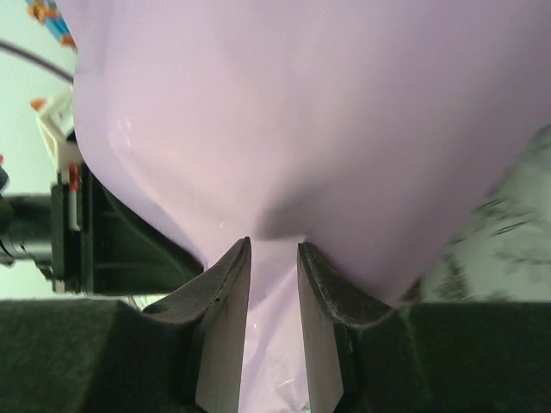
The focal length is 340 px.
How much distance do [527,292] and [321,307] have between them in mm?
50

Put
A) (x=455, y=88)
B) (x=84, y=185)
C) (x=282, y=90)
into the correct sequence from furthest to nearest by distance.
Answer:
1. (x=84, y=185)
2. (x=282, y=90)
3. (x=455, y=88)

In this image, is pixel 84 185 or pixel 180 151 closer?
pixel 180 151

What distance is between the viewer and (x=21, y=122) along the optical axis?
25.99 inches

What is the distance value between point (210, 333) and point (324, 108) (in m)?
0.10

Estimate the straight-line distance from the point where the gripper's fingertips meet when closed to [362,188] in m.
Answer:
0.05

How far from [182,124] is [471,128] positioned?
5.60 inches

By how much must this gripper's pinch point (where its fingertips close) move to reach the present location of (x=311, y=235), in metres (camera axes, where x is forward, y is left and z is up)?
(0.014, -0.018, 0.005)

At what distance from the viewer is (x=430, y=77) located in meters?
0.10

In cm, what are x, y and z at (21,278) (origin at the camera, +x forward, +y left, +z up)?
(71.1, 54.1, -15.5)

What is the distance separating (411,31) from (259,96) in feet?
0.24

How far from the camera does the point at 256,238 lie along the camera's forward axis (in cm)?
18.7

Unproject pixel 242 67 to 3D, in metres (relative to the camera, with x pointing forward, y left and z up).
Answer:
(0.157, 0.016, 0.064)

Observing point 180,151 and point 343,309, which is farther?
point 180,151

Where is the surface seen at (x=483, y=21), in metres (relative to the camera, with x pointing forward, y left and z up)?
(0.084, -0.052, 0.046)

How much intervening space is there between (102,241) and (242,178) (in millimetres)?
145

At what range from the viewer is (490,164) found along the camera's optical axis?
93 mm

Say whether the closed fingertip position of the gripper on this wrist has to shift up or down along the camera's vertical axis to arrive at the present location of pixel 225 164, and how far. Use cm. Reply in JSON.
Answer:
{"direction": "up", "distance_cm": 4.1}

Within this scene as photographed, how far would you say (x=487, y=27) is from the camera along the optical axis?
8.4 centimetres

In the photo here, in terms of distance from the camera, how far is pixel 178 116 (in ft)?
0.61

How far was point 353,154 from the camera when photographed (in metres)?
0.13

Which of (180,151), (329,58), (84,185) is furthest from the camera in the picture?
(84,185)

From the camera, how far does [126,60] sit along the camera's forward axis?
196 mm

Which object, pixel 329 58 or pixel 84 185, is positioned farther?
pixel 84 185

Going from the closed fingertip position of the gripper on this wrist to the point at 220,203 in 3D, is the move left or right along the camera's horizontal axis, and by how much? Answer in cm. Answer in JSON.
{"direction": "left", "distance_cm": 3.0}

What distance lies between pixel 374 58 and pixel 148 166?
0.501 feet

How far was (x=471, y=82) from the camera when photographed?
0.09 m
